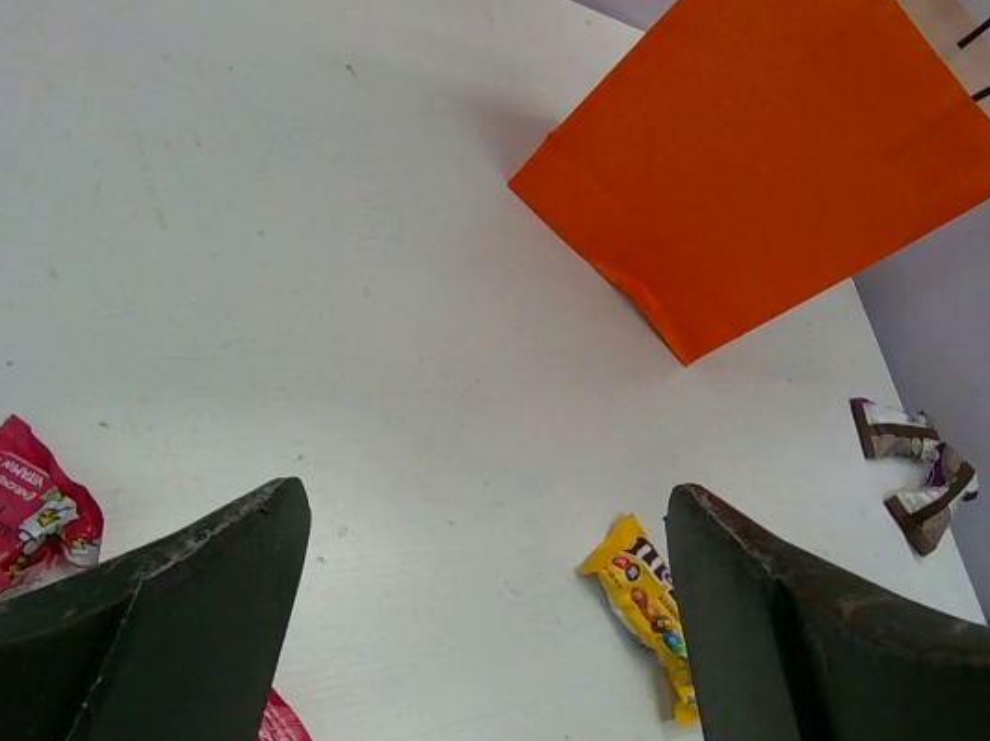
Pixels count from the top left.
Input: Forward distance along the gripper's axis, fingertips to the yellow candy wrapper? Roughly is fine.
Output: Moving straight along its axis, the tool tip reaches the level of the yellow candy wrapper after 0.14 m.
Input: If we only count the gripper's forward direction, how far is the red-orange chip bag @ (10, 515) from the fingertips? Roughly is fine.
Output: In the pointing direction, the distance still to close between the jaws and the red-orange chip bag @ (10, 515) is 0.07 m.
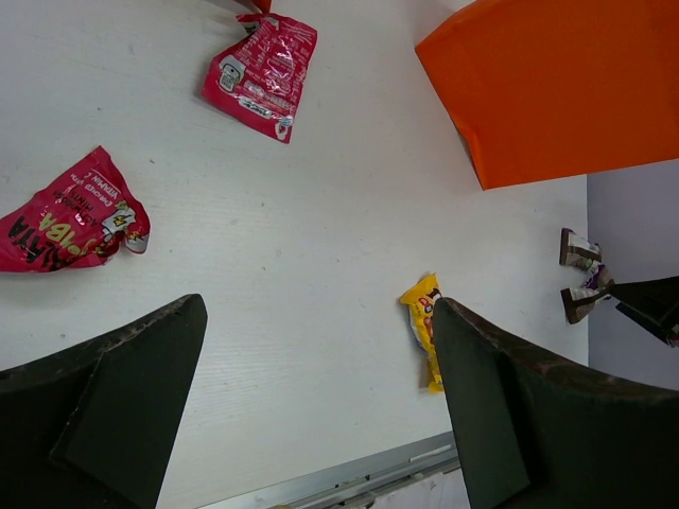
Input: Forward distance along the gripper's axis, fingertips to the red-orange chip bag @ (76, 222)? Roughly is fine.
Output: Moving straight along its axis, the tool tip reaches the level of the red-orange chip bag @ (76, 222) after 0.10 m.
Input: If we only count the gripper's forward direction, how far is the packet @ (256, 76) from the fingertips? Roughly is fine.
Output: In the pointing direction, the distance still to close between the jaws and the packet @ (256, 76) is 0.25 m.
